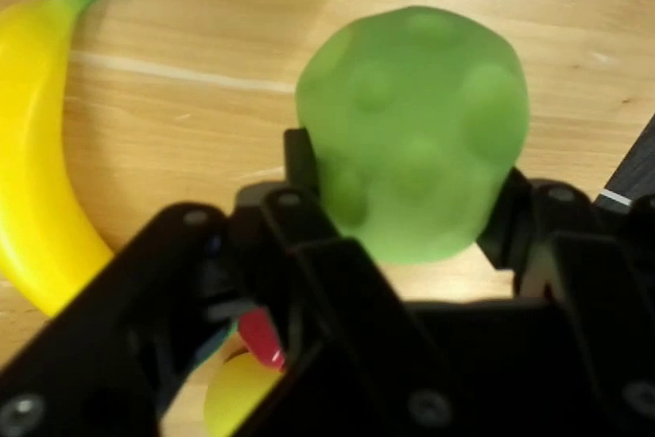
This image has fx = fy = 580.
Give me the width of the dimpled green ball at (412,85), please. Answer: 5.1 cm
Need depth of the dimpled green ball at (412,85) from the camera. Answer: 13.3 cm
